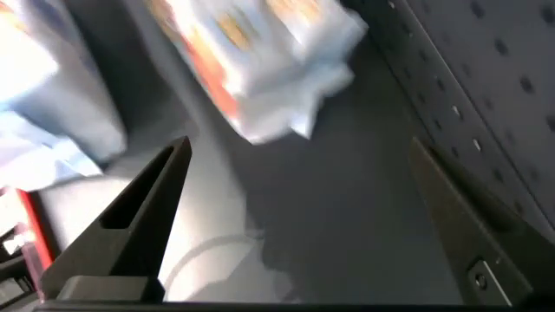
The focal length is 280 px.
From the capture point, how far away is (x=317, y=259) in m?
0.21

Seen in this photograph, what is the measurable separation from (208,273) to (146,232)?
0.455 feet

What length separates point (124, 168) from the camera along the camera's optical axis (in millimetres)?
212

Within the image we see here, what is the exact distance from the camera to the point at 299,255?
0.703 ft

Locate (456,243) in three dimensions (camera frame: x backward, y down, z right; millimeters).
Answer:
(-88, 28, 56)

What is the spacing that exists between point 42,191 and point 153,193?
0.18 metres

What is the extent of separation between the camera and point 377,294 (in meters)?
0.21

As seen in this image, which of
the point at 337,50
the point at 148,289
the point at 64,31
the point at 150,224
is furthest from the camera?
the point at 337,50

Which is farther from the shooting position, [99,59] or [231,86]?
[99,59]

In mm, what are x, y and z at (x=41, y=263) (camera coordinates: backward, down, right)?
(-195, 76, -163)

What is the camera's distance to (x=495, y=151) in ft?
0.65

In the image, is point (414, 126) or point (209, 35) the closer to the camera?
point (209, 35)

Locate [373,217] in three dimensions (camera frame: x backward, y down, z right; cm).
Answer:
(-22.7, 5.0, 7.8)

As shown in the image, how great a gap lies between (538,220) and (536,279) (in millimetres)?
170

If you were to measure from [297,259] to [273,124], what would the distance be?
10.3 centimetres

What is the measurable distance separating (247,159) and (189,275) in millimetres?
94

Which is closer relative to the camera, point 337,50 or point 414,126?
point 337,50

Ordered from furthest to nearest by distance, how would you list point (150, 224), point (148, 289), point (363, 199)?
point (363, 199), point (150, 224), point (148, 289)

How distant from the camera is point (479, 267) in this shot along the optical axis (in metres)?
0.08

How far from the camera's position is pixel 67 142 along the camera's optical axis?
164mm

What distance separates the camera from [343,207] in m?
0.23

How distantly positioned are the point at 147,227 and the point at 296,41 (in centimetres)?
12.8

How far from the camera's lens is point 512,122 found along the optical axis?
18.0 centimetres
